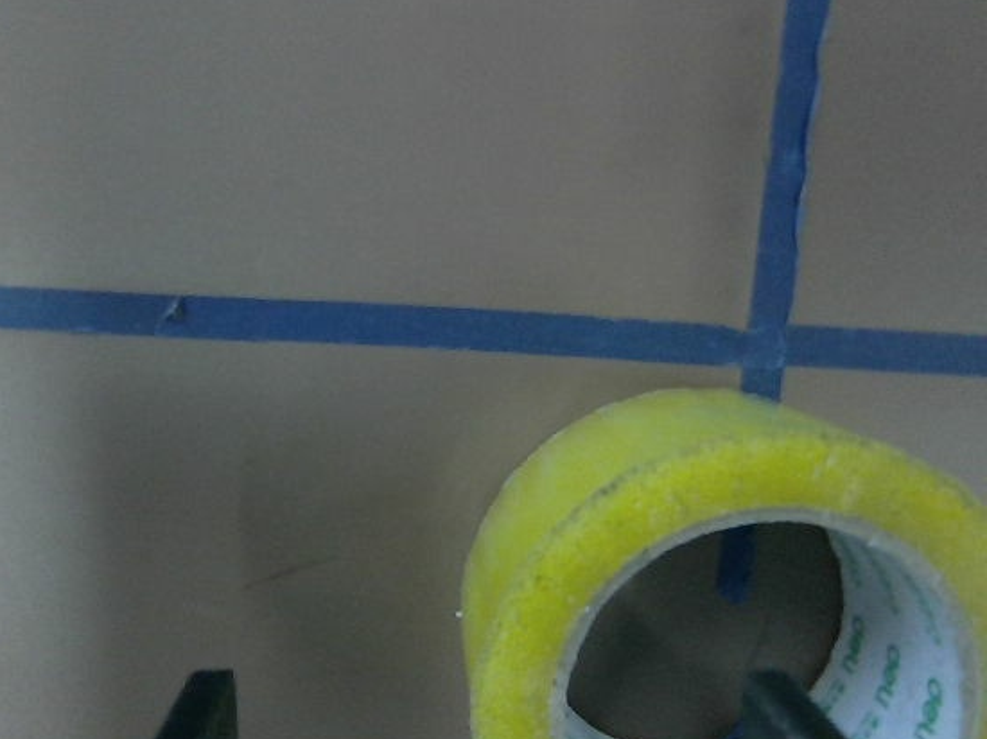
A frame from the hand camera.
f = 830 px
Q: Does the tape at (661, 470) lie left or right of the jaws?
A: Right.
